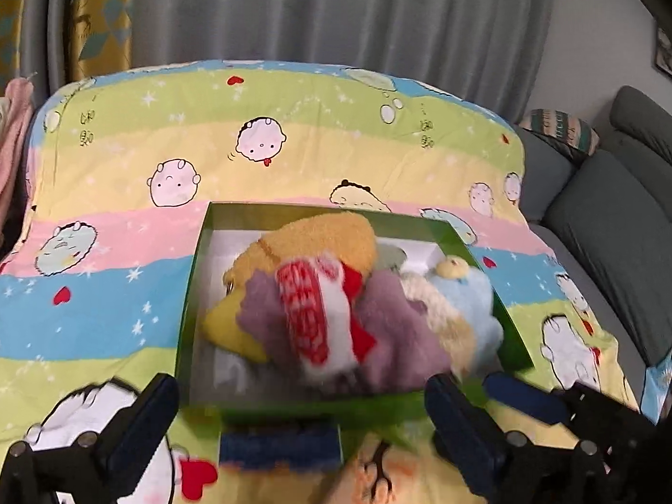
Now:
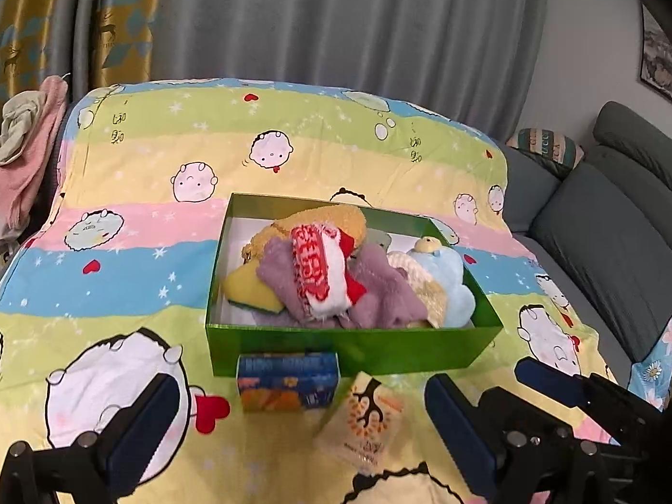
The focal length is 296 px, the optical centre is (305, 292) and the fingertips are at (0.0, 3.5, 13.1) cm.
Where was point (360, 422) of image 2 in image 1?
[366, 497]
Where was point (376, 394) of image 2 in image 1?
[385, 459]
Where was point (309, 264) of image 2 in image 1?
[301, 319]
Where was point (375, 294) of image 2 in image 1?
[388, 343]
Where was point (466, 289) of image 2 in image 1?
[494, 322]
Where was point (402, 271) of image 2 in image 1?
[421, 306]
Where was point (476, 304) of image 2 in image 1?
[504, 336]
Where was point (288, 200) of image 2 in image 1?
[279, 206]
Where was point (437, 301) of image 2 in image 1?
[463, 344]
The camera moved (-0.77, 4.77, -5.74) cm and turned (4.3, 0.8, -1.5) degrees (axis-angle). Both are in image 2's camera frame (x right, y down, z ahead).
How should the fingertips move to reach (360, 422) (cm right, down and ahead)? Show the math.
Match in image 1: (366, 497)
Lens distortion: too large to triangulate
Estimated depth ≈ 20.4 cm
Right of the camera ≈ 4.1 cm
Down from the camera ≈ 9.8 cm
From the fingertips = (right, down, depth) - fingertips = (4.1, 9.8, 20.4) - (0.0, 3.5, 13.1) = (4.1, 6.3, 7.3) cm
Between the fingers? no
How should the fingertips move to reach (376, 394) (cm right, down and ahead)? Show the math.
Match in image 1: (385, 459)
Lens distortion: too large to triangulate
Estimated depth ≈ 22.5 cm
Right of the camera ≈ 5.8 cm
Down from the camera ≈ 8.3 cm
From the fingertips = (right, down, depth) - fingertips = (5.8, 8.3, 22.5) - (0.0, 3.5, 13.1) = (5.8, 4.8, 9.4) cm
Between the fingers? no
